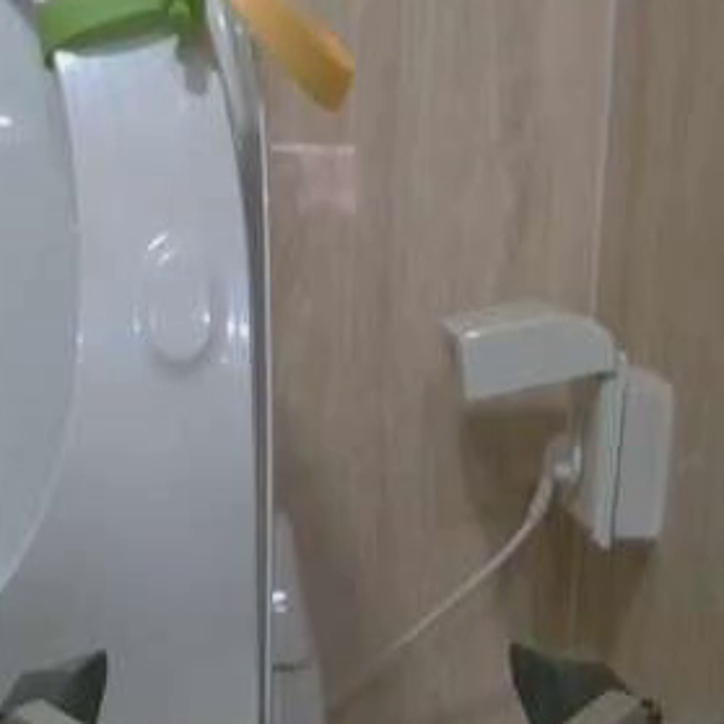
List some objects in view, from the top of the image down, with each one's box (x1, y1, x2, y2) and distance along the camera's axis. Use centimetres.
1. white electrical outlet cover: [571, 366, 625, 548], 58.5 cm
2. white power cord: [327, 436, 581, 716], 61.7 cm

